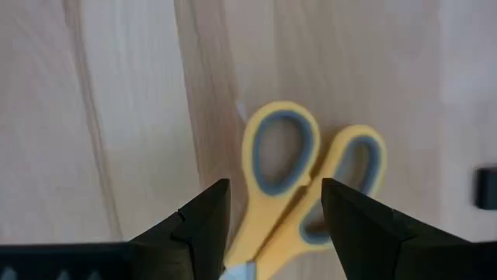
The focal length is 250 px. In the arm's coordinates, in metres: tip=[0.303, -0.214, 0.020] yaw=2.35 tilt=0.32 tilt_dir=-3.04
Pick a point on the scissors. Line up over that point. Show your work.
Scissors: pixel (299, 183)
Going straight down, the gripper lands at: (261, 174)
Gap right in the picture ~ 0.021 m
Gap up in the picture ~ -0.005 m
Picture right, in the arm's axes = (cos(yaw), sin(yaw)) = (cos(2.35), sin(2.35)) = (-0.703, 0.711)
Picture up, in the arm's axes = (-sin(yaw), cos(yaw)) = (-0.711, -0.703)
Move = gap right * picture right + gap up * picture up = 0.021 * (-0.703, 0.711) + (-0.005) * (-0.711, -0.703) = (-0.011, 0.018) m
Goal = tip + move = (0.303, -0.214) + (-0.011, 0.018) = (0.292, -0.196) m
Distance to move = sqrt((-0.011)**2 + 0.018**2) = 0.021 m
Lined up already (within 0.02 m)? 0.021 >= 0.02, so no
